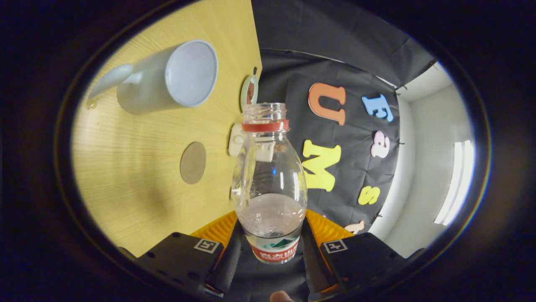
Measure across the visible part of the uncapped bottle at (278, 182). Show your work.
Actual size ≈ 5.5 cm
Edge pixels: (231, 185), (305, 181)
Size in pixels = √((305 - 231)² + (185 - 181)²) = 74 px
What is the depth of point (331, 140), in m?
0.867
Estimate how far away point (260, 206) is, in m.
0.089
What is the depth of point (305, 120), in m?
0.833
